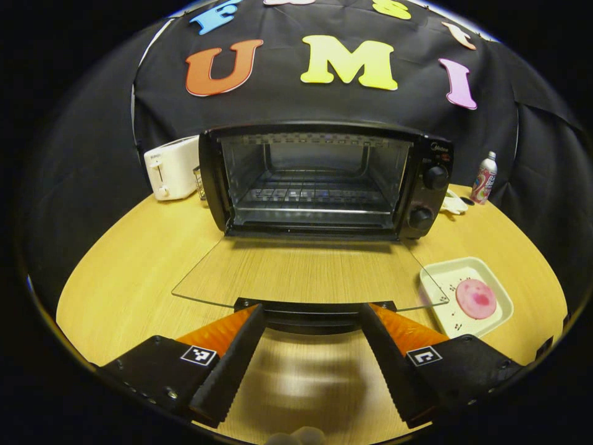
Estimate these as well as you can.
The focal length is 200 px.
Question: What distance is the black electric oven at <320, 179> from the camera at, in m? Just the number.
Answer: 0.406

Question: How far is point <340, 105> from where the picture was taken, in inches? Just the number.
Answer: 21.7

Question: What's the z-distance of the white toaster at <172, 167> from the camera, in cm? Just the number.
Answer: 39.2

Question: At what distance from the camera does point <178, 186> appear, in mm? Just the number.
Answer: 428

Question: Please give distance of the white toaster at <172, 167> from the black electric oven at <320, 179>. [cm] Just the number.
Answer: 35.8

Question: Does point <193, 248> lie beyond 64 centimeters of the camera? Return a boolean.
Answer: false

